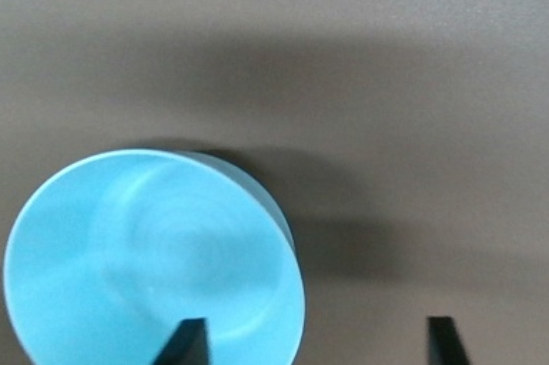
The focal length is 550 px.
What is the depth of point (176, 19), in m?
0.23
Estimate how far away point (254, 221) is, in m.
0.25
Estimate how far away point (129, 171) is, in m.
0.24
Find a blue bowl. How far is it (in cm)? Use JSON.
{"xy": [140, 240], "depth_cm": 25.7}
